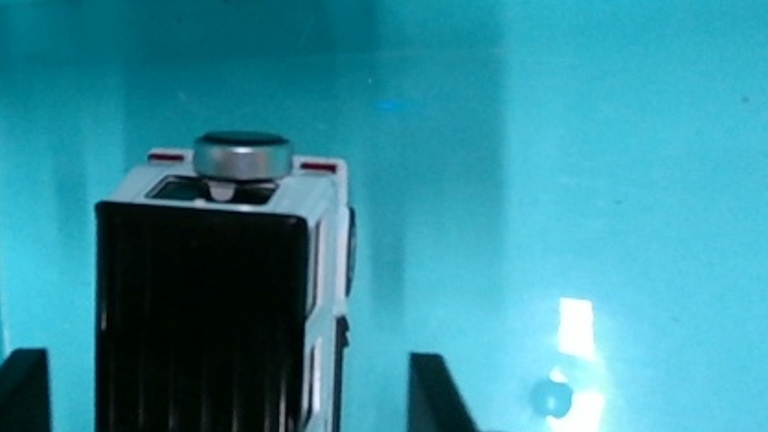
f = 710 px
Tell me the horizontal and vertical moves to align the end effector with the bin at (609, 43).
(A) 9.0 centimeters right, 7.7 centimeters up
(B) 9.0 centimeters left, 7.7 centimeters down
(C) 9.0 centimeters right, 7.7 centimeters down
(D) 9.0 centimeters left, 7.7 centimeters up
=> A
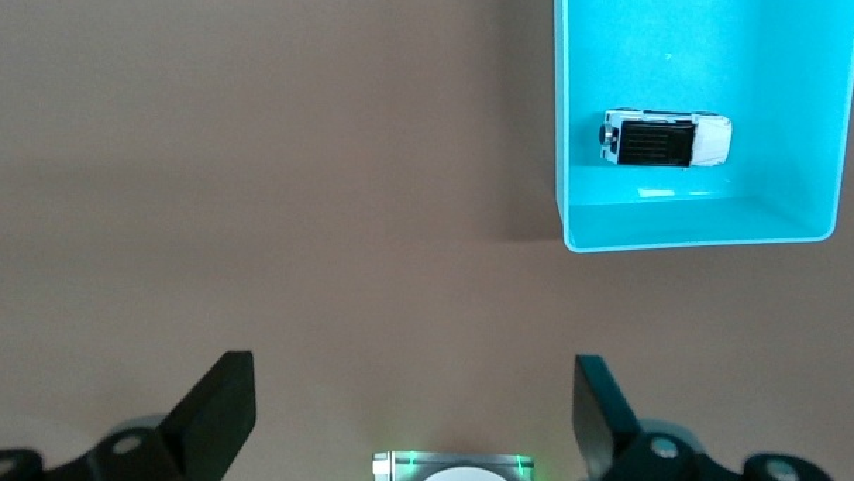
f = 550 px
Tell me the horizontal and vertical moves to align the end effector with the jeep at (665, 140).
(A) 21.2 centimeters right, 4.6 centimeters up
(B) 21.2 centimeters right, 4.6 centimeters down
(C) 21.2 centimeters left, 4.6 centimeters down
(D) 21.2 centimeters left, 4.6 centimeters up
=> A
